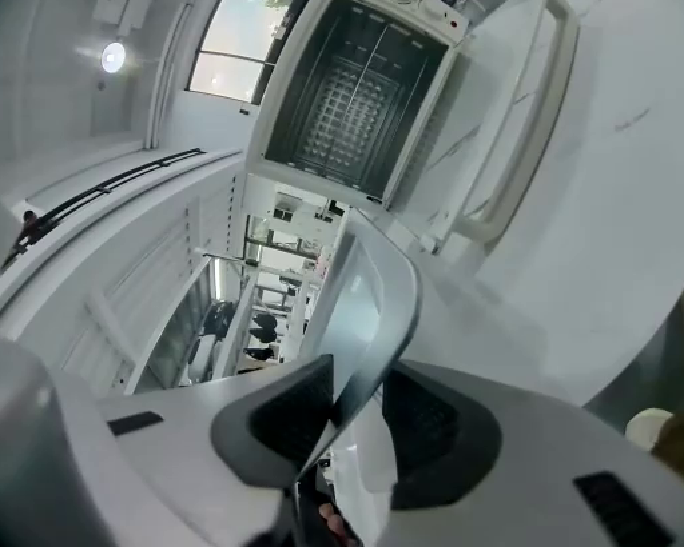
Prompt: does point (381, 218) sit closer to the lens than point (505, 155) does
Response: no

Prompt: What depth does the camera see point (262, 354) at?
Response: 1808 millimetres or so.

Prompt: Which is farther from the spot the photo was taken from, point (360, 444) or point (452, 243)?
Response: The farther one is point (360, 444).

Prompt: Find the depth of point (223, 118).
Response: Roughly 3244 millimetres from the viewpoint.

